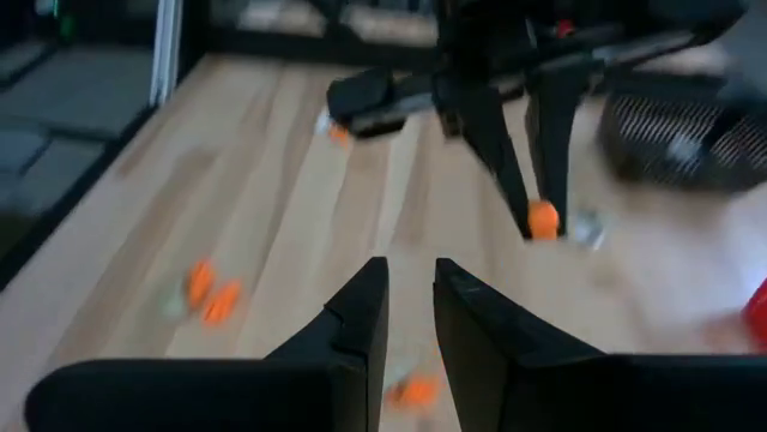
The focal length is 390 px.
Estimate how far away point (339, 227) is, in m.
0.351
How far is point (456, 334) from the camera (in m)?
0.085
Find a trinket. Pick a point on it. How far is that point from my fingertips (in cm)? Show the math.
Where the fingertips would meet: at (418, 280), depth ≈ 10.9 cm
Trinket: at (542, 219), depth ≈ 18.1 cm
Ahead = object depth - fingertip depth = 18.1 - 10.9 = 7.2 cm
Right of the fingertips ≈ 6.5 cm
Down from the fingertips ≈ -1.6 cm
Total distance = sqrt(ahead^2 + right^2 + down^2) = sqrt(7.2^2 + 6.5^2 + (-1.6)^2) = 9.8 cm
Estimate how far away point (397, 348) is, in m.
0.279
